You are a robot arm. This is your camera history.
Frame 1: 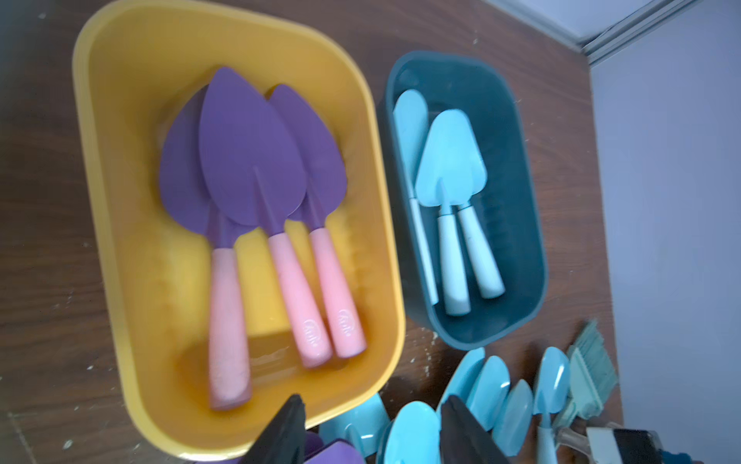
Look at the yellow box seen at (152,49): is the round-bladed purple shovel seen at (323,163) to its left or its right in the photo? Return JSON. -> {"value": "right"}
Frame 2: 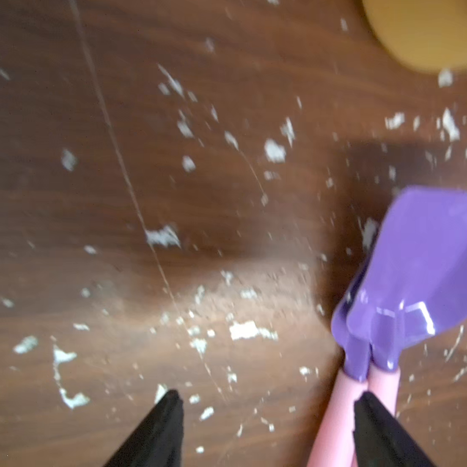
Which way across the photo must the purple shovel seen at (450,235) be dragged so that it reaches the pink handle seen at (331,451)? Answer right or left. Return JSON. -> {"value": "left"}
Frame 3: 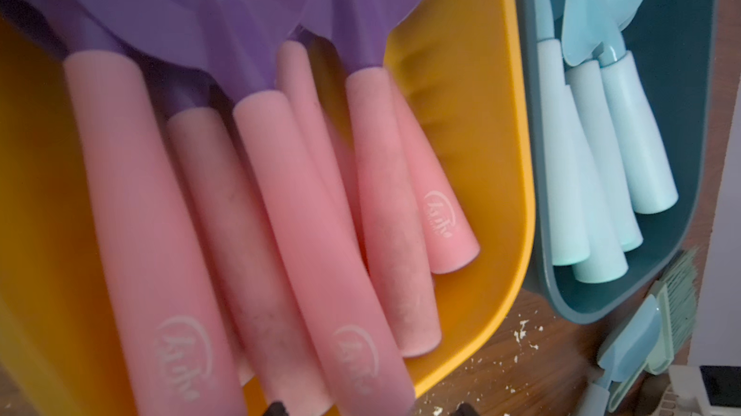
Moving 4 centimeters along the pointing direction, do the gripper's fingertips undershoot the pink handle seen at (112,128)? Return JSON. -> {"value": false}
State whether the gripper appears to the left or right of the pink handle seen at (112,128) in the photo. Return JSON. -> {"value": "right"}
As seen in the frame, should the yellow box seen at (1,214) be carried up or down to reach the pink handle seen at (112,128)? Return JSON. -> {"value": "up"}
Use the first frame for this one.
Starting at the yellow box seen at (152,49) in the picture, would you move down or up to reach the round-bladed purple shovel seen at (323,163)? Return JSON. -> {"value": "down"}
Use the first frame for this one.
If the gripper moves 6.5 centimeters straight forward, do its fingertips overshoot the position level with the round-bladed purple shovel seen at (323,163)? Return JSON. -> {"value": false}
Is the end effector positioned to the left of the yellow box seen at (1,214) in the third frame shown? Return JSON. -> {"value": false}
